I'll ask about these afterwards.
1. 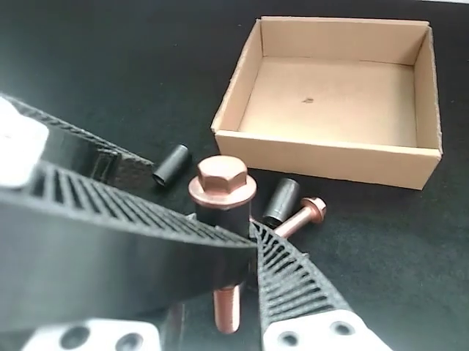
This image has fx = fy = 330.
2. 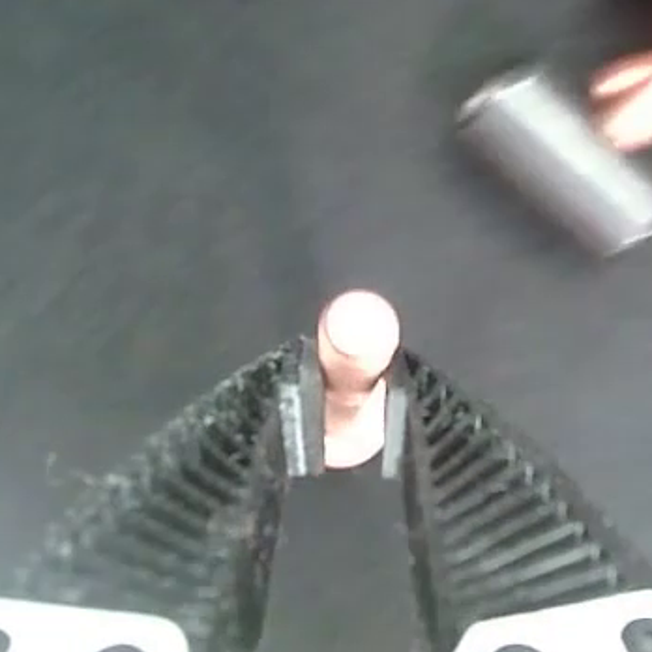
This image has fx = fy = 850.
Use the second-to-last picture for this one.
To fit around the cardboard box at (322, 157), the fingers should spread 168 mm.
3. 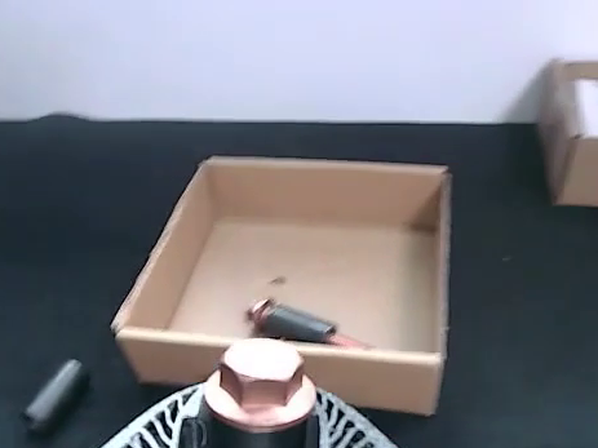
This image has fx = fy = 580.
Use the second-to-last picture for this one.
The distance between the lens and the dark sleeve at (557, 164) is 157 mm.
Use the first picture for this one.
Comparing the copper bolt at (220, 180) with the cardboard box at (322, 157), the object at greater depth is the cardboard box.
